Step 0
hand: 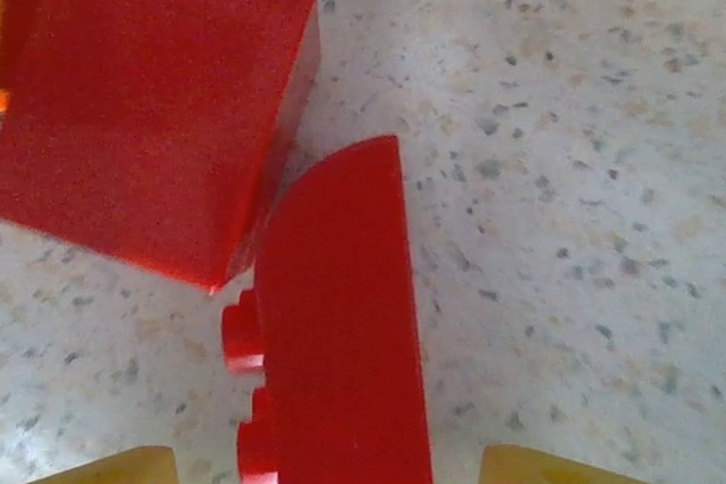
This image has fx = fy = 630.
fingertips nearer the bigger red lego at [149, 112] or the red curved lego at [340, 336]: red curved lego
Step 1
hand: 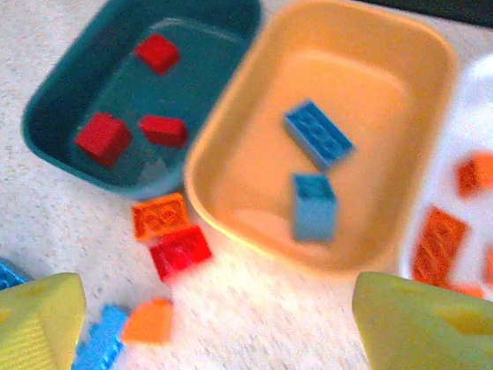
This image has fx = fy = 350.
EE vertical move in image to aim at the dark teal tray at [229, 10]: up
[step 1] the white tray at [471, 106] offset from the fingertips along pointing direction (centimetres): 23
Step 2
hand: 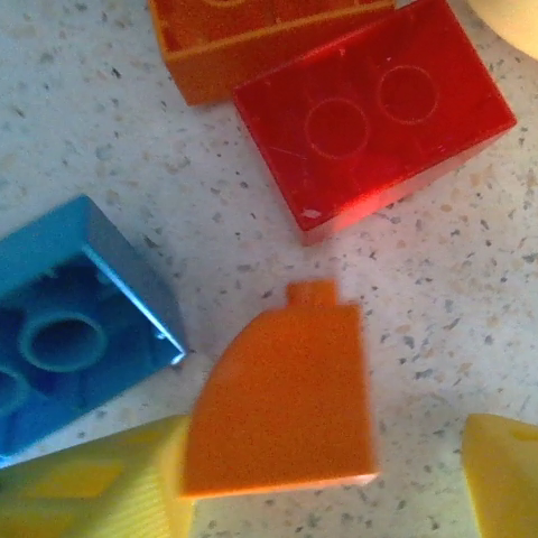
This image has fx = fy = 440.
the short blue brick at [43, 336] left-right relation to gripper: left
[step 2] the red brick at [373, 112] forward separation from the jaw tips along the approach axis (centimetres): 2
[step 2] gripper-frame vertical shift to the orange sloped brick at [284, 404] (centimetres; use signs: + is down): -2
